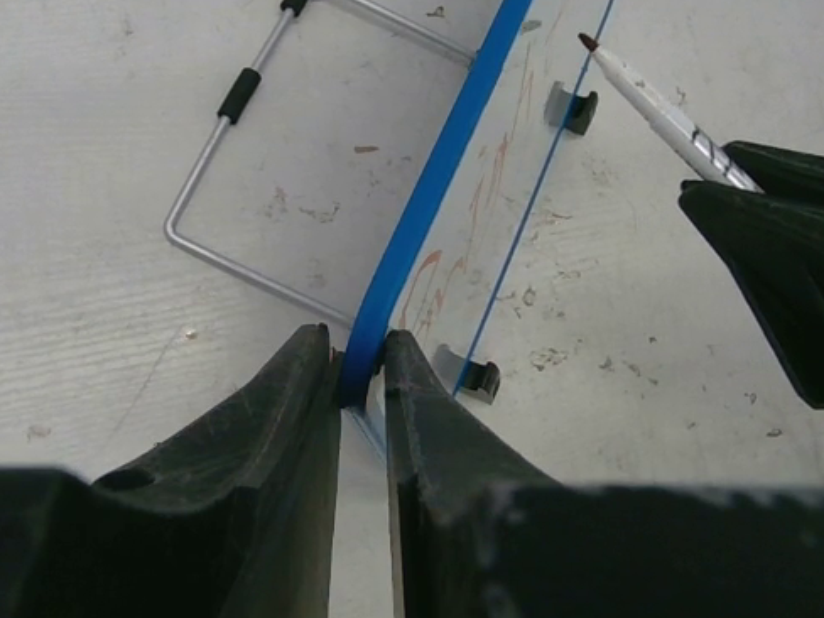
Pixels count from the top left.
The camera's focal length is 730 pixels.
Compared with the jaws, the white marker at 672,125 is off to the right.
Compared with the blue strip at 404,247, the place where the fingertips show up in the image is lower.
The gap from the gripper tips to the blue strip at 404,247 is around 2.7 cm.
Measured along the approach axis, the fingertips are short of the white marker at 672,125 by 9.2 cm.
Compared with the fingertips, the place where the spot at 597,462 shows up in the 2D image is lower.
